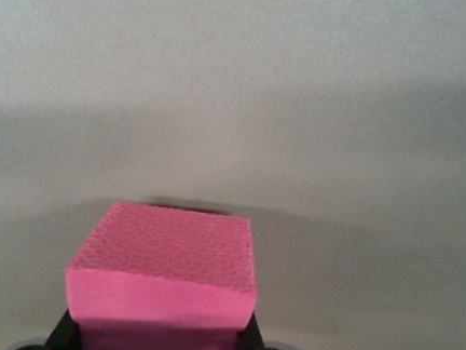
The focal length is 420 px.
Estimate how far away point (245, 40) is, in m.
0.179
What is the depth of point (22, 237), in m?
0.213
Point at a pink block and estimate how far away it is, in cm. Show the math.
Location: (161, 285)
Edges: (69, 307), (242, 328)
Size in the image = √((242 - 69)² + (328 - 307)²) = 174 px
Real size ≈ 5.6 cm
Distance from the camera = focal length · real size / size in the image = 420 · 5.6 / 174 = 13.5 cm
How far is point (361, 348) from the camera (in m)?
0.216
